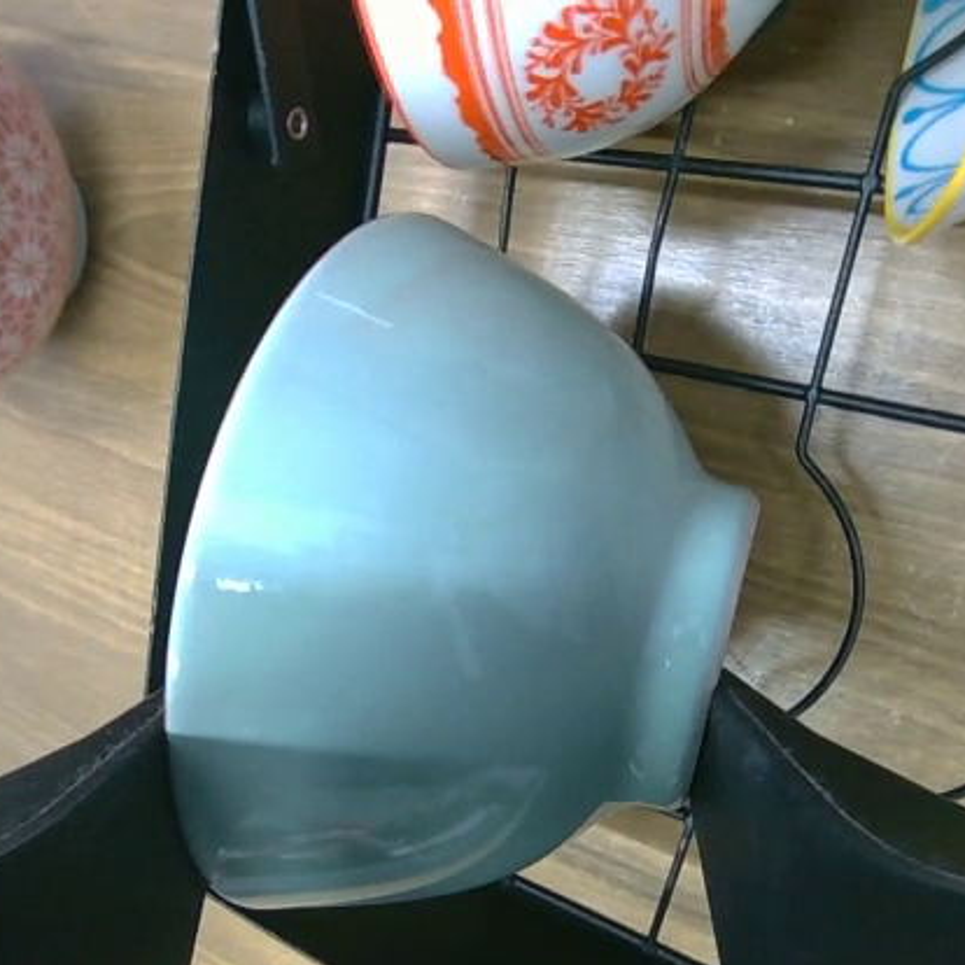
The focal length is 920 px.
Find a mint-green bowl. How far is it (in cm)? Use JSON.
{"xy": [441, 560], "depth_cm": 10.9}
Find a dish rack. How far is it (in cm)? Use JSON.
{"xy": [266, 208], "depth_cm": 17.7}
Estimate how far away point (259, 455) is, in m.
0.10
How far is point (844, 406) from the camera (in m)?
0.18
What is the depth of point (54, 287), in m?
0.25
